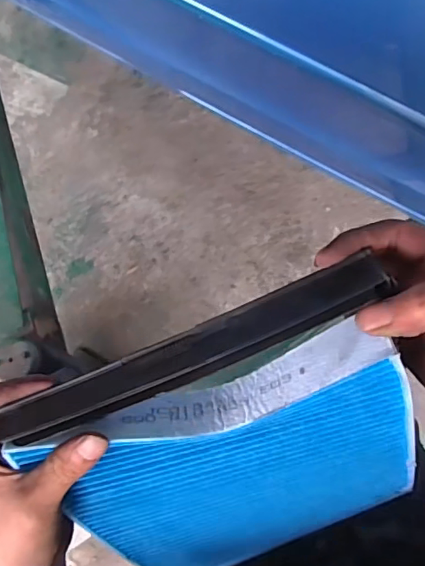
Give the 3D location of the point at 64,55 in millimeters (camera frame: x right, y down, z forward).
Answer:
(-476, -719, 1747)

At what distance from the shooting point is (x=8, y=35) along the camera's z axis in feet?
5.723

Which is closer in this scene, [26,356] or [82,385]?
[82,385]

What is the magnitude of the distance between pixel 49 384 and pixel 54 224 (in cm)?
137.4

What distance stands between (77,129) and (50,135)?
0.088m

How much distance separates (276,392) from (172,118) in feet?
4.785

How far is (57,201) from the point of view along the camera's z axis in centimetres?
158.5

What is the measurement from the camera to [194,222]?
1.521 metres

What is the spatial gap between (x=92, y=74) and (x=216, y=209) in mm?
612

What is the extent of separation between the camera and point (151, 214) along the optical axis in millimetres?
1543

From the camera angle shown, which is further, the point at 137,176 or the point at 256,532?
the point at 137,176

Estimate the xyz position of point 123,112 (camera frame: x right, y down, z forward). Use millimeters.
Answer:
(-269, -504, 1620)

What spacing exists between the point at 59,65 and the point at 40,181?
38.8cm

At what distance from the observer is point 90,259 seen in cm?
154.3

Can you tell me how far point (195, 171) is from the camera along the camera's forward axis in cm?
150.1

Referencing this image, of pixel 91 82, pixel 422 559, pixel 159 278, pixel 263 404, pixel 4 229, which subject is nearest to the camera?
pixel 263 404

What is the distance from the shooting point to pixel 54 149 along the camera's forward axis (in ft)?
5.363

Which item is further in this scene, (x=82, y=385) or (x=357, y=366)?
(x=82, y=385)

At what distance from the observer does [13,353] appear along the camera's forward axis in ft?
3.137

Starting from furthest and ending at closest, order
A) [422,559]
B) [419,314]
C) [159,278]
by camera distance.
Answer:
[159,278], [422,559], [419,314]

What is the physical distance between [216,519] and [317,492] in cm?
7.1

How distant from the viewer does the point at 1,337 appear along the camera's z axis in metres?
0.989

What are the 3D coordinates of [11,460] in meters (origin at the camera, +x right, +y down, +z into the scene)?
(-0.109, 0.097, 0.267)
